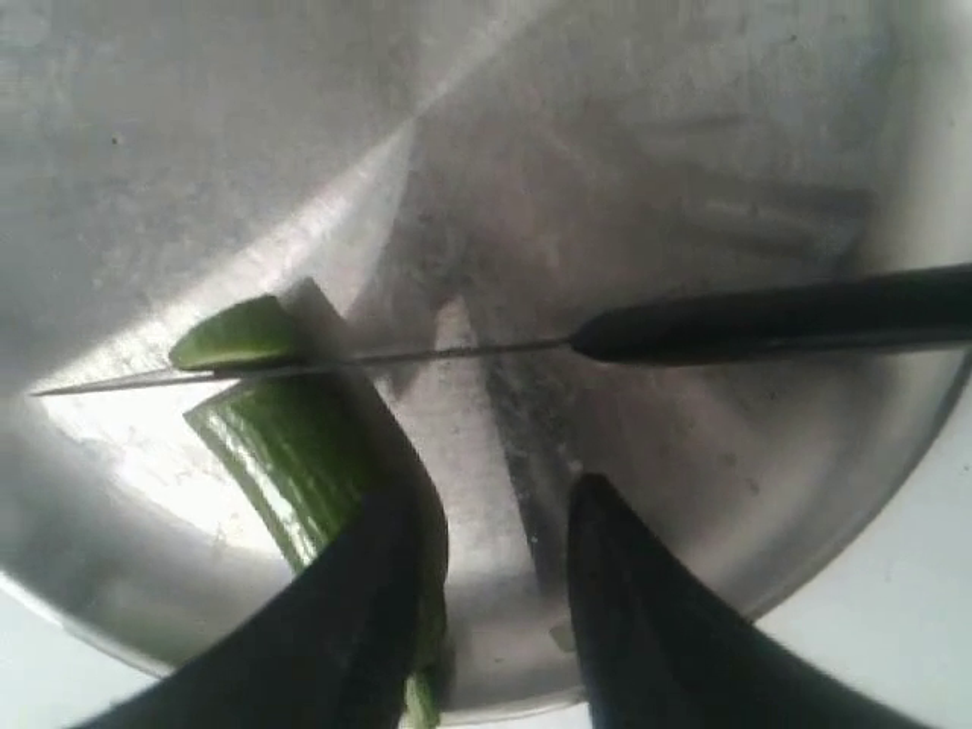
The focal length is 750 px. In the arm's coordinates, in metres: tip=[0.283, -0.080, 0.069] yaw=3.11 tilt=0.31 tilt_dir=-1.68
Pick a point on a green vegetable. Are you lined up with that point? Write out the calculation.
Green vegetable: pixel (290, 457)
Going straight down, the gripper lands at: (486, 461)
Offset right in the image ≈ -0.033 m
Offset up in the image ≈ 0.011 m
Image right, in the arm's axes = (cos(yaw), sin(yaw)) = (cos(3.11), sin(3.11)) = (-1.000, 0.032)
Image up, in the arm's axes = (-sin(yaw), cos(yaw)) = (-0.032, -1.000)
Move = offset right × image right + offset up × image up = -0.033 × (-1.000, 0.032) + 0.011 × (-0.032, -1.000) = (0.033, -0.012) m
Goal = tip + move = (0.283, -0.080) + (0.033, -0.012) = (0.316, -0.092) m
Distance to move = √(0.033² + (-0.012)²) = 0.035 m
Lined up (within 0.02 m)? 0.035 ≥ 0.02, so no
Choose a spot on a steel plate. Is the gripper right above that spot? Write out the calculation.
Steel plate: pixel (669, 169)
Going straight down, the gripper lands at: (486, 461)
Offset right in the image ≈ 0.041 m
Offset up in the image ≈ 0.065 m
Image right, in the arm's axes = (cos(yaw), sin(yaw)) = (cos(3.11), sin(3.11)) = (-1.000, 0.032)
Image up, in the arm's axes = (-sin(yaw), cos(yaw)) = (-0.032, -1.000)
Move = offset right × image right + offset up × image up = 0.041 × (-1.000, 0.032) + 0.065 × (-0.032, -1.000) = (-0.043, -0.064) m
Goal = tip + move = (0.283, -0.080) + (-0.043, -0.064) = (0.240, -0.144) m
Distance to move = √((-0.043)² + (-0.064)²) = 0.077 m
Lined up (within 0.02 m)? 0.077 ≥ 0.02, so no
